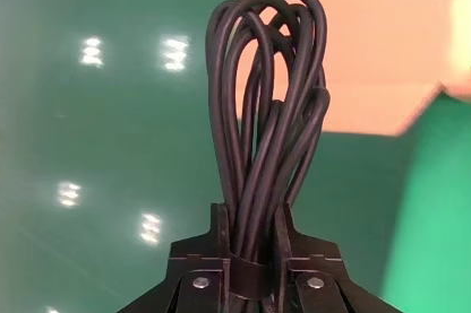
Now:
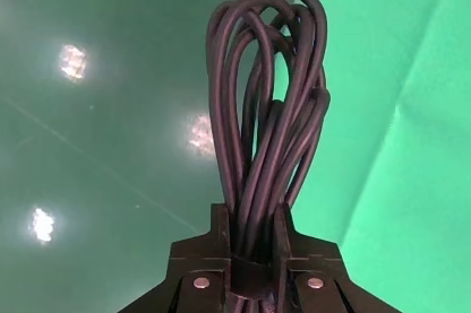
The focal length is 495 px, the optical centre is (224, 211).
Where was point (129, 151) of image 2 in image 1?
out of view
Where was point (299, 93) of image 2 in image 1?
on the gripper
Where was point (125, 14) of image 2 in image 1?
hidden
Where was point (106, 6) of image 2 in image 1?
hidden
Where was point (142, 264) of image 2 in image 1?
out of view
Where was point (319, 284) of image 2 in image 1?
on the gripper
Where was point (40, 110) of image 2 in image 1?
hidden
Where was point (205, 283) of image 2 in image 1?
on the gripper
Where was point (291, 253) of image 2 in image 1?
on the gripper
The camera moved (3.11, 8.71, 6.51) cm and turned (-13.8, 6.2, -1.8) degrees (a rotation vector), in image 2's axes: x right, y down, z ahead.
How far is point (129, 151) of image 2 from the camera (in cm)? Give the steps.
In image 1: out of view, so can't triangulate
Depth by eye: about 54.7 cm
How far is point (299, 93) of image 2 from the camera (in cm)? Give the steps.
In image 1: it moves with the camera, so can't triangulate
Depth by eye: about 15.1 cm
